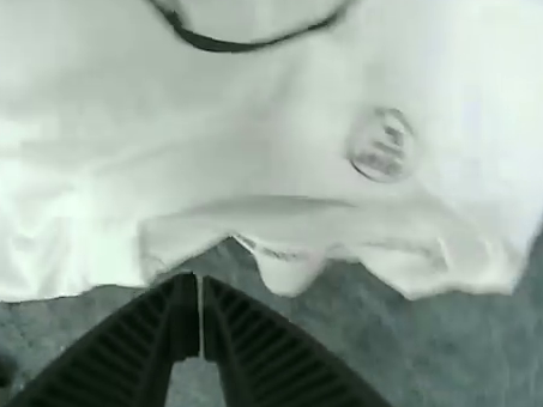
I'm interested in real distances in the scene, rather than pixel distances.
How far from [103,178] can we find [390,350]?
11.8 cm

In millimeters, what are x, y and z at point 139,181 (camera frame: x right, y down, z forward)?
(-41, -7, 166)

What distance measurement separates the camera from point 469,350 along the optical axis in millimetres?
201

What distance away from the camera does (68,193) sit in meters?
0.166

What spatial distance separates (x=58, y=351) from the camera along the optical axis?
7.78 inches

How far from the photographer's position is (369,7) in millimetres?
165

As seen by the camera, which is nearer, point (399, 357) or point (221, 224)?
point (221, 224)

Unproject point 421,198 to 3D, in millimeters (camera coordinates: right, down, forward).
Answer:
(46, -2, 172)

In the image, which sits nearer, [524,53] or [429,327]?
[524,53]

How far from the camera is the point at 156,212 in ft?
0.549

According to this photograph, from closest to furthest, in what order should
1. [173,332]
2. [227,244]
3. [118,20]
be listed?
[173,332] → [118,20] → [227,244]

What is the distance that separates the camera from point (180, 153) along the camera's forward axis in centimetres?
16.6

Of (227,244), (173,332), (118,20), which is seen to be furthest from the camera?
(227,244)

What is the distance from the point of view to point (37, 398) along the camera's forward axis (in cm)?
8.7

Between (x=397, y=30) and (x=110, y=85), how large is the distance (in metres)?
0.088

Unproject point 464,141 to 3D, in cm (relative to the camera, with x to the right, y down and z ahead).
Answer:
(5.8, -1.9, 17.0)

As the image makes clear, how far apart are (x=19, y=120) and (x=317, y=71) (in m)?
0.091

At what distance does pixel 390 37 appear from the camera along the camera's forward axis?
0.545 feet

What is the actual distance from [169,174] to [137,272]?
3.5 cm

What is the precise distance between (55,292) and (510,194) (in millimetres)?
150

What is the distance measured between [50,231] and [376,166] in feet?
0.349

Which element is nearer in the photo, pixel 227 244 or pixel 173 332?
pixel 173 332

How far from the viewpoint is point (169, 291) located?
123 millimetres
